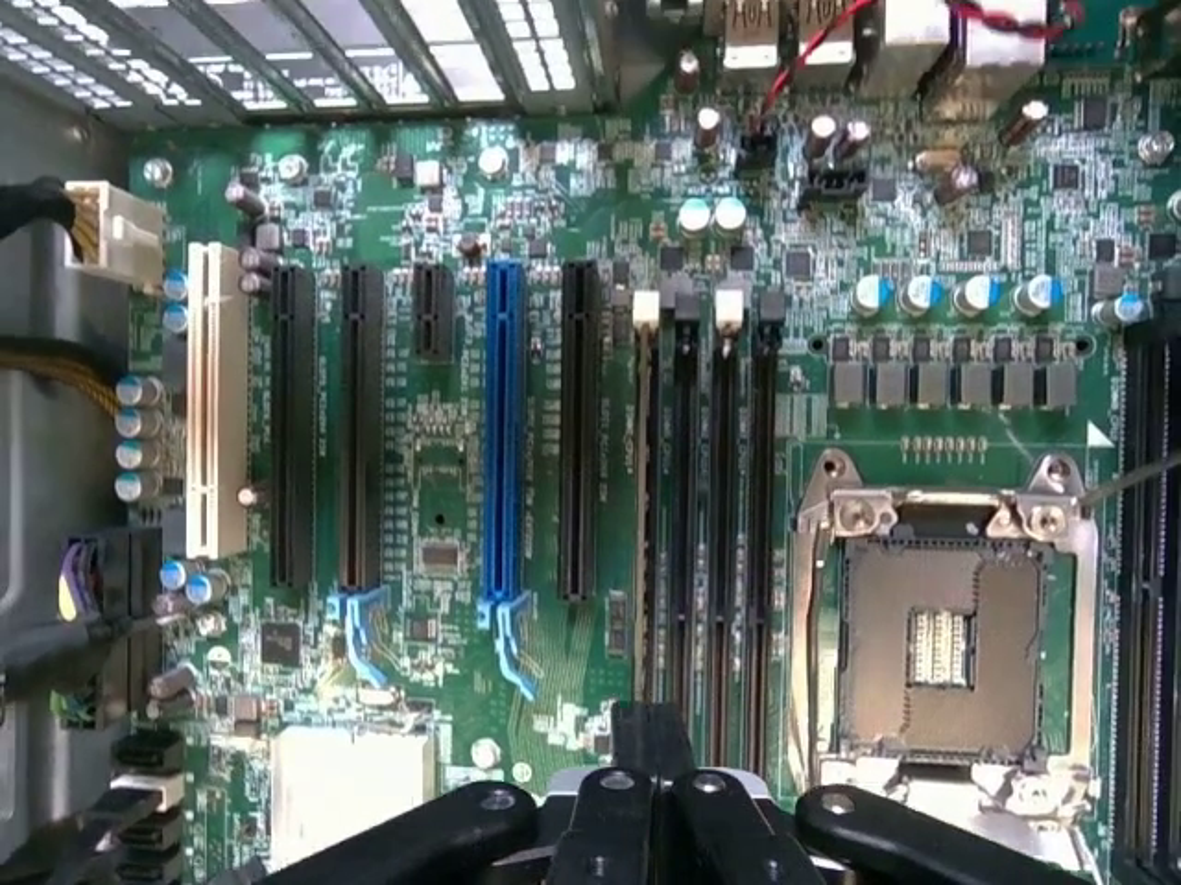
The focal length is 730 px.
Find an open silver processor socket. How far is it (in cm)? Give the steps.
Location: (943, 648)
Edge pixels: (791, 655), (1095, 662)
Span in pixels = √((1095 - 791)² + (662 - 655)²) = 304 px
Physical span ≈ 7.8 cm
Distance from the camera = focal length · physical span / span in pixels = 730 · 7.8 / 304 = 18.7 cm
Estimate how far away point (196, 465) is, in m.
0.20
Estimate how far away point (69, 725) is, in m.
0.19
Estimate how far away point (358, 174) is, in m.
0.21
